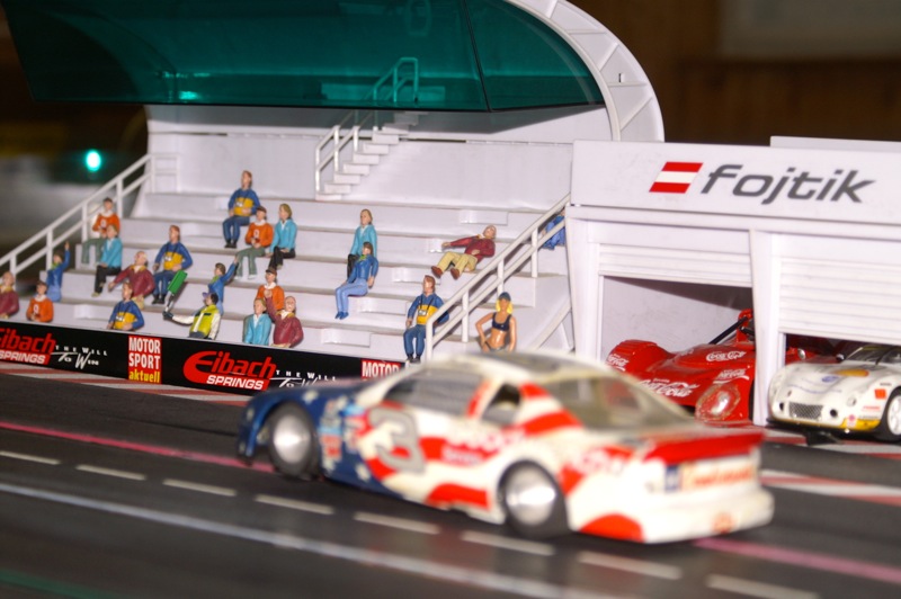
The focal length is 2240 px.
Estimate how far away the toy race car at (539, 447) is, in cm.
83.0
